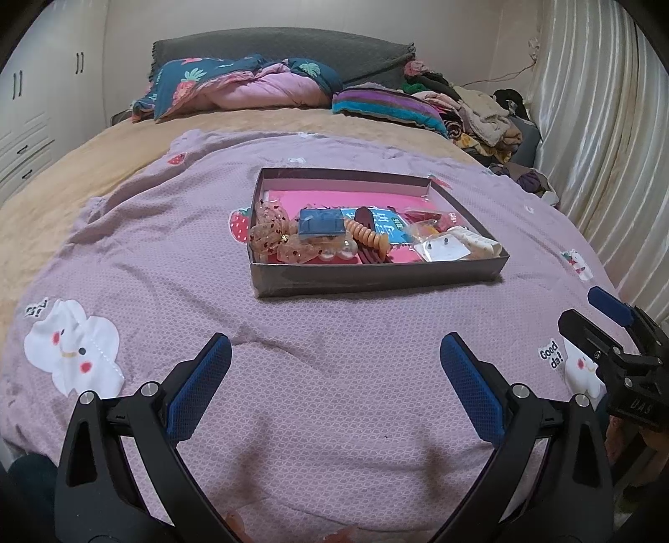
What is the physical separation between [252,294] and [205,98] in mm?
1226

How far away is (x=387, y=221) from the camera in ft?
1.149

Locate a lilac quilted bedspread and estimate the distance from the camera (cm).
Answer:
[335,326], 21.5 cm

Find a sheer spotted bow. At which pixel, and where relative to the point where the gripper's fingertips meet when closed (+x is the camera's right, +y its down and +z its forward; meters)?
(272, 234), offset (-0.061, -0.066, 0.117)

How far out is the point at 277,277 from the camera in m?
0.214

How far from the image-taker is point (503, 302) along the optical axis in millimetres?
262

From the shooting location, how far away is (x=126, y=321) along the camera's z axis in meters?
0.177

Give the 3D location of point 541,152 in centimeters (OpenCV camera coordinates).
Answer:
(158.5, -87.2, 134.3)

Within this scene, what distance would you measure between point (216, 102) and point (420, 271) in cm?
127.5

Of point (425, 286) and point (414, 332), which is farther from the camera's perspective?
point (425, 286)

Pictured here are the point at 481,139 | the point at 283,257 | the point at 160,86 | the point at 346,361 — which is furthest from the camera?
the point at 481,139

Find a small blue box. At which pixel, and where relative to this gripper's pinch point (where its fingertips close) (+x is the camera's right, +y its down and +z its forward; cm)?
(320, 224), offset (-1.2, -7.3, 10.4)

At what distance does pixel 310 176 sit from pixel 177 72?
3.866 feet

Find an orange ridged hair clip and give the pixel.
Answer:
[368,236]

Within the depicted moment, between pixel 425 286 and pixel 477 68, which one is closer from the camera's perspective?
pixel 425 286

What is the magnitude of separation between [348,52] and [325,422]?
2.242m

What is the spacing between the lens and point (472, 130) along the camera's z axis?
4.748 feet

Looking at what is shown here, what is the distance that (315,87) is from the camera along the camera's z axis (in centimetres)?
108.5

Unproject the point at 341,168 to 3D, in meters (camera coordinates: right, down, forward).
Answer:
(0.014, -0.192, 0.478)

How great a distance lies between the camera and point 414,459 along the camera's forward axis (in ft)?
0.441

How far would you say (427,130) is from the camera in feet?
3.691
